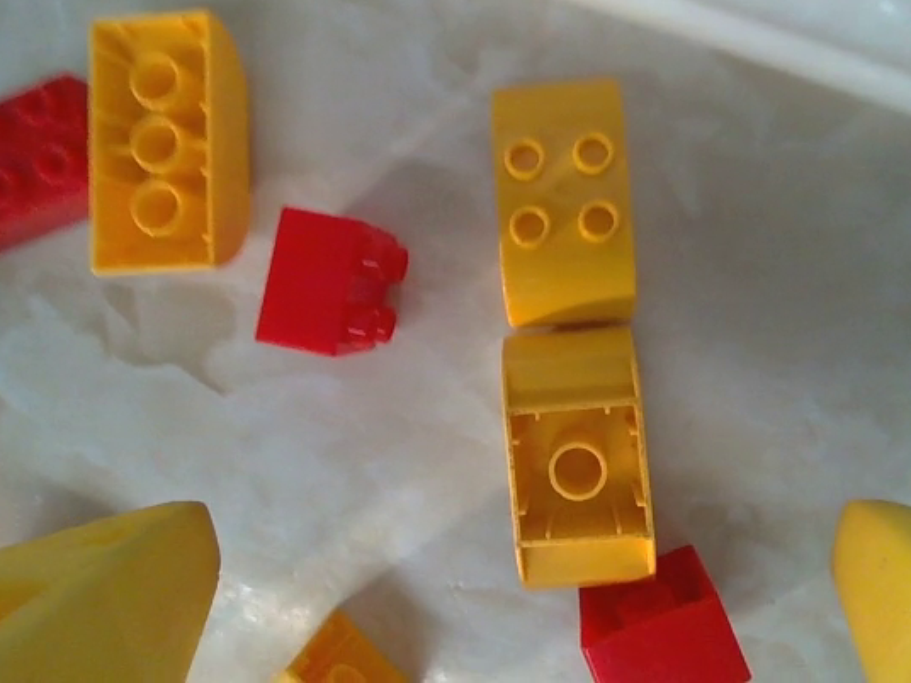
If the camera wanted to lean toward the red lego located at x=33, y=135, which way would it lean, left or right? left
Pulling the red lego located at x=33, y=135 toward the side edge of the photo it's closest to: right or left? left
